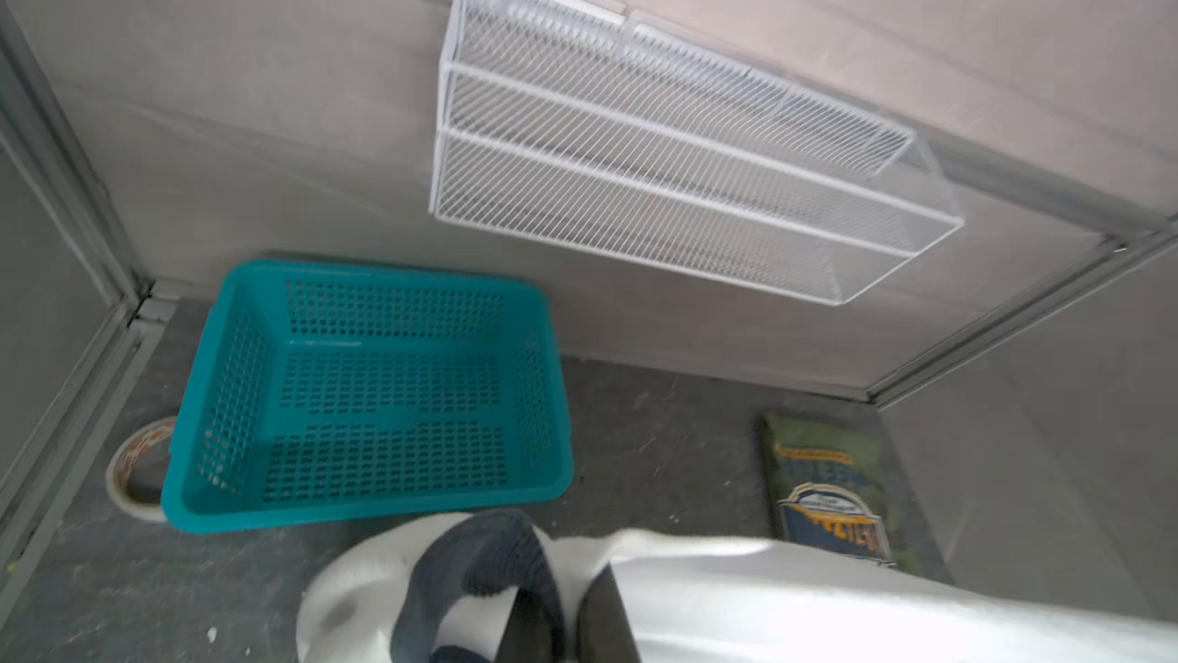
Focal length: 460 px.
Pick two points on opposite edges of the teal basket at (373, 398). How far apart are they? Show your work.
Physical size: about 26.9 cm
Opposite edges: (347, 266), (370, 516)
Size in pixels = sqrt((370 - 347)^2 + (516 - 266)^2) = 251 px
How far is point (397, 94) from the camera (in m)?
0.43
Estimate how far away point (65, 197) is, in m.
0.46
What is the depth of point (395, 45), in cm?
39.7
